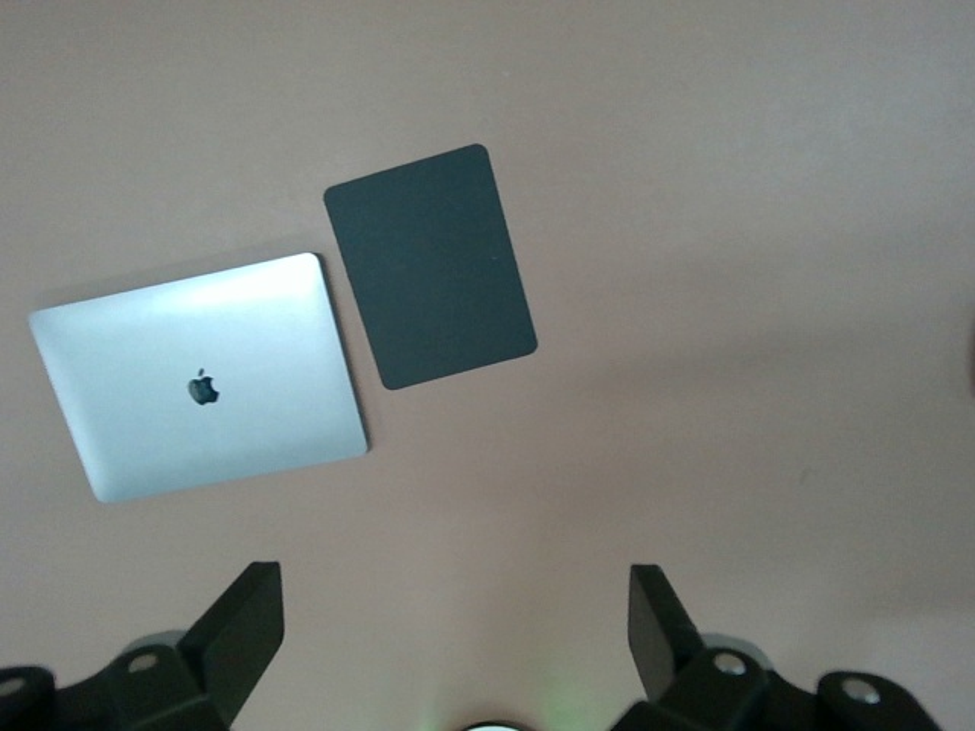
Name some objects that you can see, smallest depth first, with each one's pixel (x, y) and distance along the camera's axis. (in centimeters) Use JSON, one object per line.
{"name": "black mouse pad", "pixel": [427, 253], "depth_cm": 57.9}
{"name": "silver laptop", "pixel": [242, 372], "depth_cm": 59.9}

